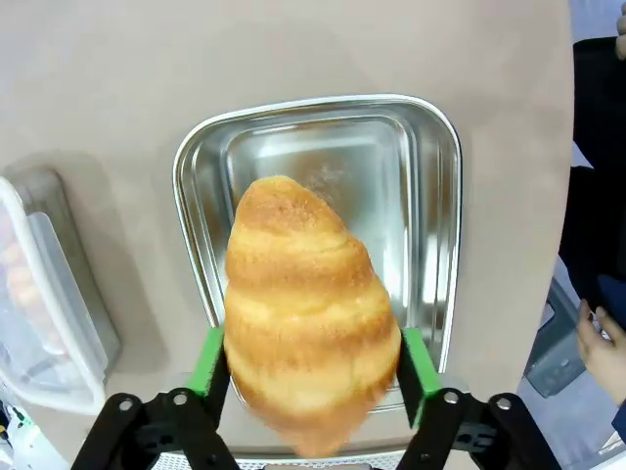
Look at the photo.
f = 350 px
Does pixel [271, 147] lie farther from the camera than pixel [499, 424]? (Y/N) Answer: Y
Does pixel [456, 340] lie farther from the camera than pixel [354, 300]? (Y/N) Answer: Y
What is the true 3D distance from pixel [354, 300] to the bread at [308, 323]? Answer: 1.6 cm
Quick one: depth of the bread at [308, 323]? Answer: 10.0 cm
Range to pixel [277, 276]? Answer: 10.1 cm
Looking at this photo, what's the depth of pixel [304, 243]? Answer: 10.2 cm
